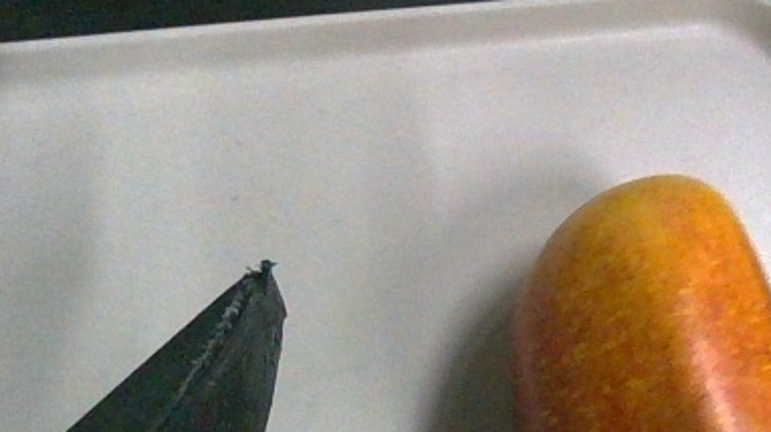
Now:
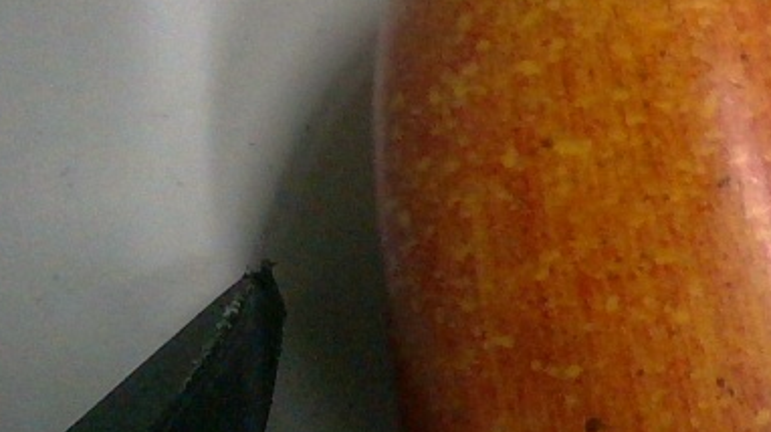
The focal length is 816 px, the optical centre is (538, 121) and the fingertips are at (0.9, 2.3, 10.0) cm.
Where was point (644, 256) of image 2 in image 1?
[671, 431]
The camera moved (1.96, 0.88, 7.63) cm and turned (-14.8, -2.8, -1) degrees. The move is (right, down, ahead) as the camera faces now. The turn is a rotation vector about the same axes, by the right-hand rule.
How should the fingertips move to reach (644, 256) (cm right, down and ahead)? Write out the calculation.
Match in image 1: (671, 431)
Lens distortion: small
Without the rotation = (671, 431) rotated by (14.8, 2.8, 1) degrees = (700, 211)
Shift in x = 700 - 644 = 56 px
Pixels from centre = 700 - 538 = 162 px
Depth = (focal length × move right - pixels from centre × move ahead) / shift = (816 × 1.96 - 162 × 7.63) / 56 = (1599.36 - 1236.06) / 56 = 363.3 / 56 = 6.5 cm
Right of the camera = (x - centre x) × depth / focal length = (644 - 538) × 6.5 / 816 = 0.8 cm
Down from the camera = (y - centre y) × depth / focal length = (256 - 121) × 6.5 / 816 = 1.1 cm
Offset = (right, down, depth) - fingertips = (0.8, 1.1, 6.5) - (0.9, 2.3, 10.0) = (-0.1, -1.2, -3.5) cm
Would closing now pinch that exact spot? no
